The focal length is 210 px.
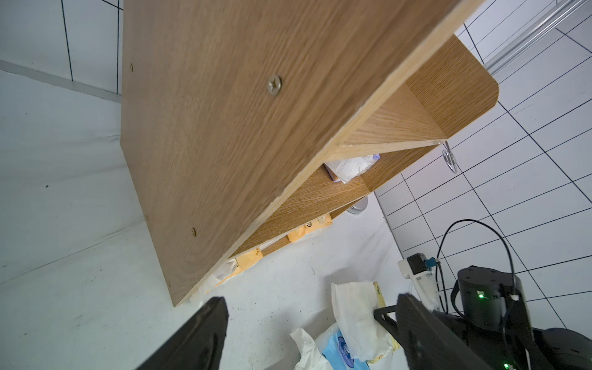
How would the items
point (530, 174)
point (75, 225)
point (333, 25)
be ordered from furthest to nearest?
point (530, 174)
point (75, 225)
point (333, 25)

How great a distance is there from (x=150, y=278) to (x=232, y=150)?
26.1cm

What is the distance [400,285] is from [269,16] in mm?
692

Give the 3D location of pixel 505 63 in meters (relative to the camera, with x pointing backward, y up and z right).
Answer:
(-0.582, 0.323, 0.568)

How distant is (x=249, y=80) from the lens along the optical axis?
103 millimetres

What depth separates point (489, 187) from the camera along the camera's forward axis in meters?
0.593

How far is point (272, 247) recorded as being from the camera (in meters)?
0.406

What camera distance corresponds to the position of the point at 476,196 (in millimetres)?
612

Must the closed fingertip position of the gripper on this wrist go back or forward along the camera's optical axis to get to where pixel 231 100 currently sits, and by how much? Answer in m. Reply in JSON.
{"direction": "forward", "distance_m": 0.022}

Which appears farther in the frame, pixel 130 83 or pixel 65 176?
pixel 65 176

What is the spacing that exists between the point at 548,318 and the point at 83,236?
35.68 inches

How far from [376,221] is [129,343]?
2.110ft

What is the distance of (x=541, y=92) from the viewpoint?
1.746 feet

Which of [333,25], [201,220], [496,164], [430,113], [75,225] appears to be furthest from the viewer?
[496,164]

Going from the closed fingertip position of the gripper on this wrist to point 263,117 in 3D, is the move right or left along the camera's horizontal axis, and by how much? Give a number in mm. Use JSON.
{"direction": "left", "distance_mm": 20}

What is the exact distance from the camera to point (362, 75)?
69 millimetres

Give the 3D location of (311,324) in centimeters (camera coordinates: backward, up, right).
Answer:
(-38.3, -24.1, 1.4)

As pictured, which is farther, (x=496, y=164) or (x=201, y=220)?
(x=496, y=164)

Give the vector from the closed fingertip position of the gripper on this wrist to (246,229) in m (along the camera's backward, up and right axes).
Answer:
(-0.035, 0.024, -0.036)

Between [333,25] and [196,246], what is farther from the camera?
[196,246]

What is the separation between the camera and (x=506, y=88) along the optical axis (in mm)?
587

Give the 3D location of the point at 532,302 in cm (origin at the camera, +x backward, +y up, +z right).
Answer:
(-50.6, -26.8, 55.9)

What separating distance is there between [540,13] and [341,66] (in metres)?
0.814

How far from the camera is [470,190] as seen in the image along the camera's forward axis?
625 mm

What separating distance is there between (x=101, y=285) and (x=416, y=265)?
44.0 centimetres

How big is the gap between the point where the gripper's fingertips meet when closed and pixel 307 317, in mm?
341

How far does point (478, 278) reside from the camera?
261mm
